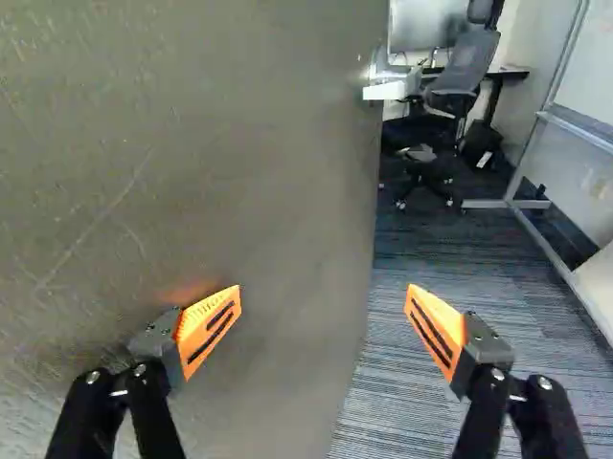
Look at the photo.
Length of the straight line joining the desk chair at column 465, row 72 and the point at column 412, row 365?
The distance separating the desk chair at column 465, row 72 and the point at column 412, row 365 is roughly 1711 mm.
Check whether the distance from the camera to the desk chair at column 465, row 72 exceeds 580 mm. Reply YES or NO.
YES
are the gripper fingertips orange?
Yes, both fingertips are orange.
From the camera, how far is the point at column 415, row 259?
The z-distance from the camera to the point at column 415, row 259 is 1386 mm.
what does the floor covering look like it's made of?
It looks like woven carpet.
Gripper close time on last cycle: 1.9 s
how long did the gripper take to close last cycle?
It took 1.9 s to close.
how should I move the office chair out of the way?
Push it slowly by the backrest and let it roll on its casters.
